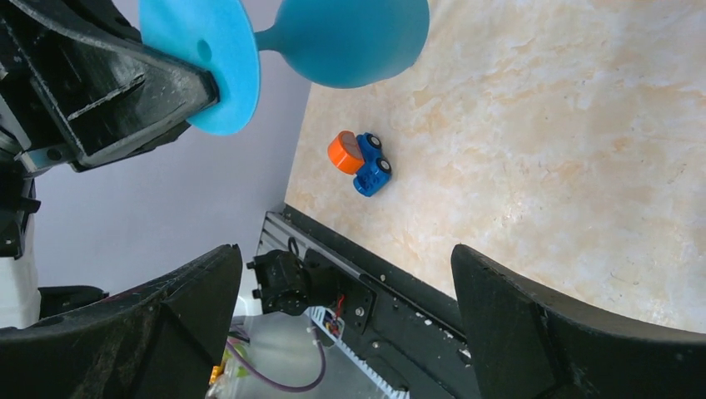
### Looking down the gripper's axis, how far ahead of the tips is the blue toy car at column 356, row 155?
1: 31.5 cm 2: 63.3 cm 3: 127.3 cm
1

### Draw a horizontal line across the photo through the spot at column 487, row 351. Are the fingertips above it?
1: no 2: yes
2

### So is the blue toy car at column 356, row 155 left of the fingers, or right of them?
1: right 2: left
1

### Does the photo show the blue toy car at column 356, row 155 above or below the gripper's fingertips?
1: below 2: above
2

